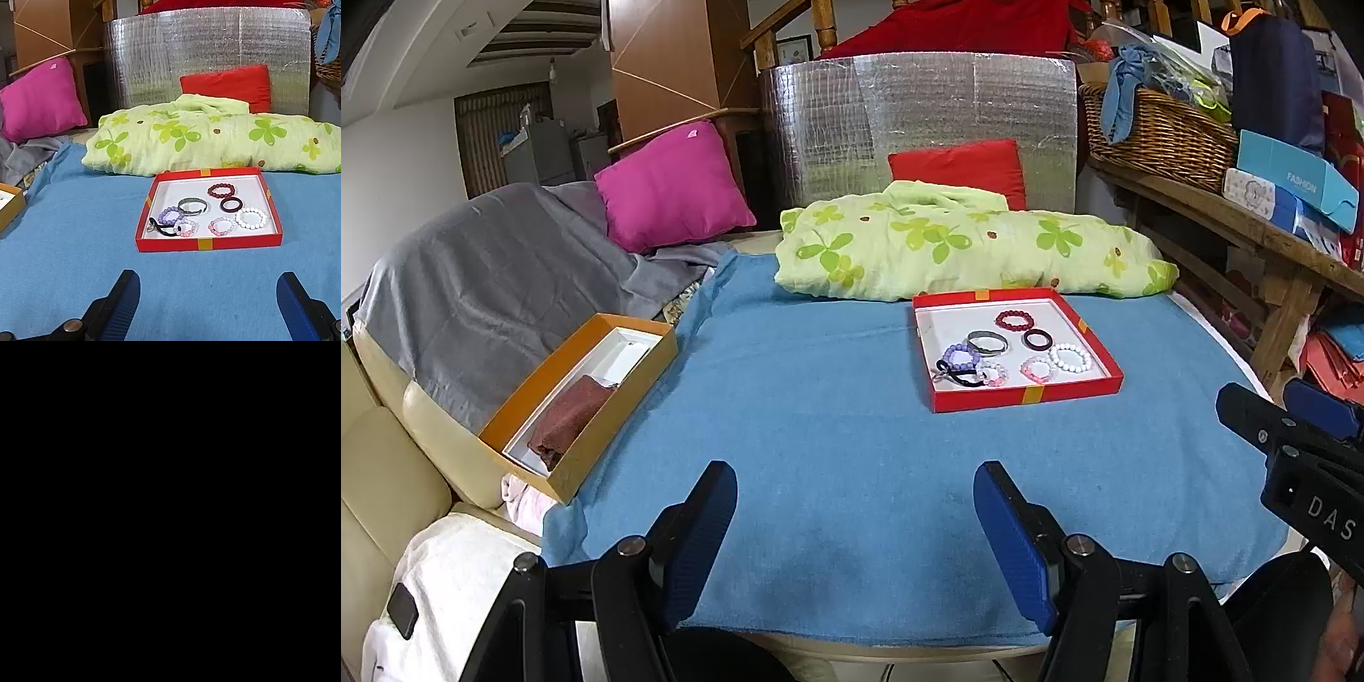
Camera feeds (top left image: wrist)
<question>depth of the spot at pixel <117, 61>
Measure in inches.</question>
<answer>49.7 in</answer>
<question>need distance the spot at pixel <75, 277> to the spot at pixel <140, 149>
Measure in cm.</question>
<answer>40.2 cm</answer>
